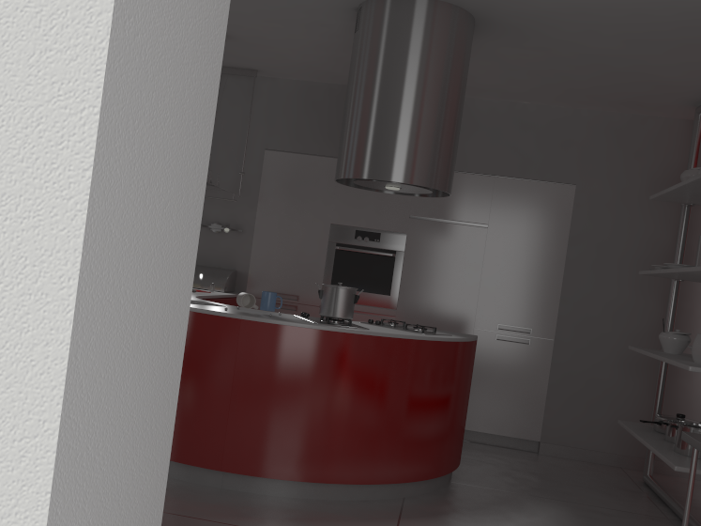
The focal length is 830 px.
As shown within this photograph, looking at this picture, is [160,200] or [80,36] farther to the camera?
[160,200]

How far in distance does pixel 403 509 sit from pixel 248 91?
370 cm

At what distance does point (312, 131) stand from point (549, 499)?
3.27m

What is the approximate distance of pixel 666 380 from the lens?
6165 millimetres

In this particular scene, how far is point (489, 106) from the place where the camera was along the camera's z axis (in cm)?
637

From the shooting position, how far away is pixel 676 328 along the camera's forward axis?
6.17 m

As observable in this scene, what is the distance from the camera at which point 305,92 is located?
6.55 metres

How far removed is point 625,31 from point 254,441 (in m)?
2.85

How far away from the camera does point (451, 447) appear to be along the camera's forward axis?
4.75m

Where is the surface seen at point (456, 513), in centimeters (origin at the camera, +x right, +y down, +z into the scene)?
(55, 130, 430)

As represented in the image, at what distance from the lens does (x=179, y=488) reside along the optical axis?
13.2ft

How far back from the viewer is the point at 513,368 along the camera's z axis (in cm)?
630

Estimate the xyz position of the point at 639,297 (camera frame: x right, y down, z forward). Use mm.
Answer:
(2133, 255, 6205)

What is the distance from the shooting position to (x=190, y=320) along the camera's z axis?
4.17 metres

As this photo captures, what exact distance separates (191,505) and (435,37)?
8.55 ft

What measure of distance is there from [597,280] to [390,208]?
1632mm

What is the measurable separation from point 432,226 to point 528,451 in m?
1.85

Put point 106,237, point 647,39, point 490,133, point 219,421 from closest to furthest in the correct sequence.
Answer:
1. point 106,237
2. point 219,421
3. point 647,39
4. point 490,133

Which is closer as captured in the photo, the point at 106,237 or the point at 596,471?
the point at 106,237

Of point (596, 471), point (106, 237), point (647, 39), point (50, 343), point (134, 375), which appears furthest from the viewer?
point (596, 471)

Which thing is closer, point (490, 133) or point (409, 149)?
point (409, 149)

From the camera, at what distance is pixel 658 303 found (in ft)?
20.3

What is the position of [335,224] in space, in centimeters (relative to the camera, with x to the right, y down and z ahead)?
(-12, -30, 650)
